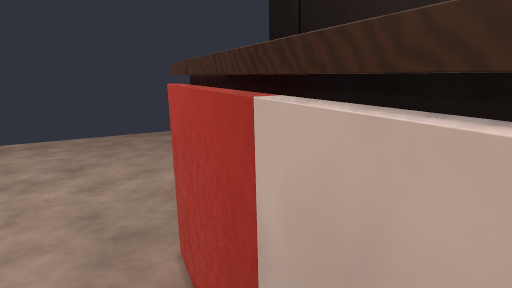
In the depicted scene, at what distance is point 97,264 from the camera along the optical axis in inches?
68.03

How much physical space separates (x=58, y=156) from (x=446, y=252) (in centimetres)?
460.2

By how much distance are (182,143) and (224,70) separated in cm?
60.2

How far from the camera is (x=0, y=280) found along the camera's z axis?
1.61m

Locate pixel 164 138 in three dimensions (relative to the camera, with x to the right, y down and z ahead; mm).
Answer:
(-1379, -83, 5076)

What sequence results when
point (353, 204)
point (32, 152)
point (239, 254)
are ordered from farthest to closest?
1. point (32, 152)
2. point (239, 254)
3. point (353, 204)

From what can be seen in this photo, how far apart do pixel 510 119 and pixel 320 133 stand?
19.5 centimetres

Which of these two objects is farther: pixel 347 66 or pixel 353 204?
pixel 347 66

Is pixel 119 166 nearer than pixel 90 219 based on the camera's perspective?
No

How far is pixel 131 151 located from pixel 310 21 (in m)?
2.96

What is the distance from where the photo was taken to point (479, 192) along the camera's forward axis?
0.25m

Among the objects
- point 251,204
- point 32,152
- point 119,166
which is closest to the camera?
point 251,204

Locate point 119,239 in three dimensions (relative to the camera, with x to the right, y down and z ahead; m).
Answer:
(-0.805, 0.563, 1.986)

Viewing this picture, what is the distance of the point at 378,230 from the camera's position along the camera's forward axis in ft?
1.15

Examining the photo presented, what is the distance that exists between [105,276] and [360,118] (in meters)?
1.66

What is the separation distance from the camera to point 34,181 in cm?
313.7

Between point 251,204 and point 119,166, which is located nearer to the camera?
point 251,204

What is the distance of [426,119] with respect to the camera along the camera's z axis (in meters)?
0.30

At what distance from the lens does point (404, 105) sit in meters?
0.41

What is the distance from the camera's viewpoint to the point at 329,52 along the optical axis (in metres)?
0.45

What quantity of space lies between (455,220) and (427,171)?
4.4 centimetres

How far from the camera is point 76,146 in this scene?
466.0 cm

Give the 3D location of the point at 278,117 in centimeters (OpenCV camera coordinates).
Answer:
(3.6, -4.2, 54.0)
